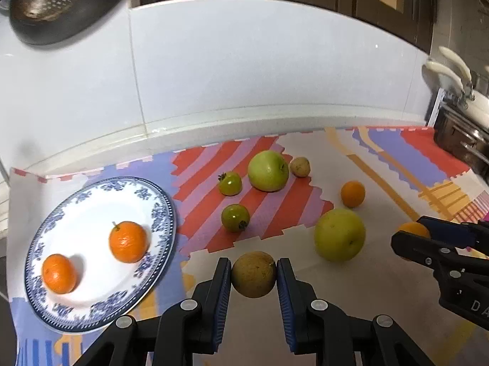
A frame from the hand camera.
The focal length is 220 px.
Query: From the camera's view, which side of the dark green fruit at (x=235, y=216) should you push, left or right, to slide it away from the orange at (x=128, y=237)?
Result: left
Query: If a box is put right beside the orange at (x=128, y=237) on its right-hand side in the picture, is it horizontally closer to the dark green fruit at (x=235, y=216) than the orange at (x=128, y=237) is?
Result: yes
